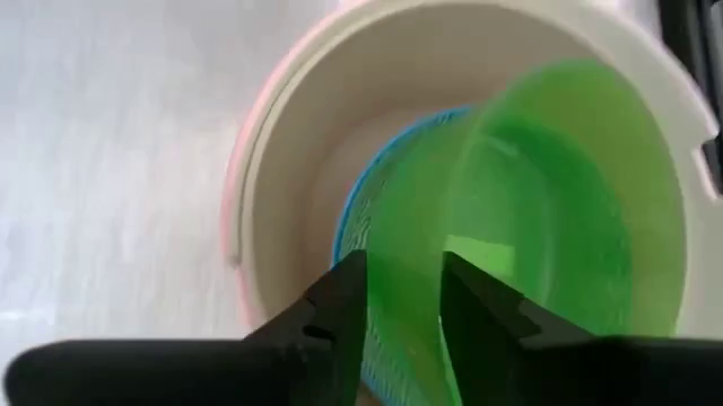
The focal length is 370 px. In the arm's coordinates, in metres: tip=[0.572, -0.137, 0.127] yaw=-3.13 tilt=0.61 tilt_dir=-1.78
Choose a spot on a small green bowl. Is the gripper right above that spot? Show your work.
Small green bowl: at (543, 204)
Going straight down, the gripper lands at: (349, 278)
Gap right in the image ≈ 0.066 m
Gap up in the image ≈ 0.027 m
Image right, in the arm's axes = (cos(yaw), sin(yaw)) = (cos(-3.13), sin(-3.13)) = (-1.000, -0.012)
Image up, in the arm's axes = (-sin(yaw), cos(yaw)) = (0.012, -1.000)
Move = gap right × image right + gap up × image up = 0.066 × (-1.000, -0.012) + 0.027 × (0.012, -1.000) = (-0.066, -0.028) m
Target = tip + move = (0.572, -0.137) + (-0.066, -0.028) = (0.506, -0.165) m
Length of the move = √((-0.066)² + (-0.028)²) = 0.072 m
Lined up (within 0.02 m)? 0.072 ≥ 0.02, so no
